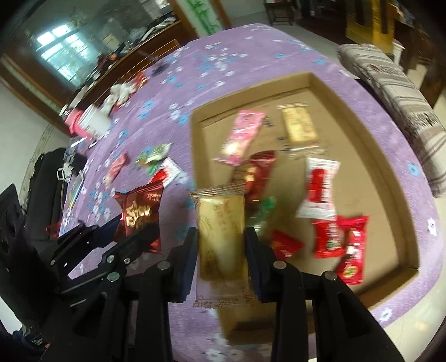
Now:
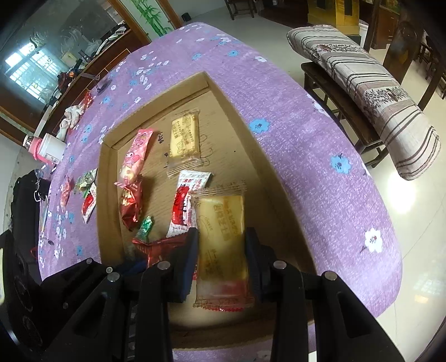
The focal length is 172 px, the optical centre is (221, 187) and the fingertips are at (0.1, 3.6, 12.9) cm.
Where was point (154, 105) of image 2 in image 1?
[261, 89]
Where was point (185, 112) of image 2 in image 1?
[294, 104]
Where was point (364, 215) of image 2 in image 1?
[427, 208]
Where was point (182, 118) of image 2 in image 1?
[294, 109]
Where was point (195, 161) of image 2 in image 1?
[317, 149]
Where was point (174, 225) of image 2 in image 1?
[309, 203]
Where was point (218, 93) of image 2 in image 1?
[327, 95]
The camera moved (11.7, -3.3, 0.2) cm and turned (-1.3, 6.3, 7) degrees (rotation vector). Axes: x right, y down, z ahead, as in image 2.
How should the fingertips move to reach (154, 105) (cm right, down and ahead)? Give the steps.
Same point in image 1: (261, 89)
Lens distortion: too large to triangulate
Estimated depth ≈ 22.3 cm
Right of the camera ≈ -10.1 cm
Down from the camera ≈ -12.4 cm
From the fingertips = (right, down, depth) - fingertips = (-10.1, -12.4, 22.3) - (0.1, 3.6, 12.9) = (-10.2, -16.0, 9.4) cm
Between the fingers? no
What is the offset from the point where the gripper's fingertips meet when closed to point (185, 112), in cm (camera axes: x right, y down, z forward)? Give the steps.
Same point in image 1: (294, 104)
Lens distortion: too large to triangulate
Estimated depth ≈ 21.8 cm
Right of the camera ≈ -5.1 cm
Down from the camera ≈ -10.3 cm
From the fingertips = (right, down, depth) - fingertips = (-5.1, -10.3, 21.8) - (0.1, 3.6, 12.9) = (-5.2, -13.9, 8.9) cm
Between the fingers? no
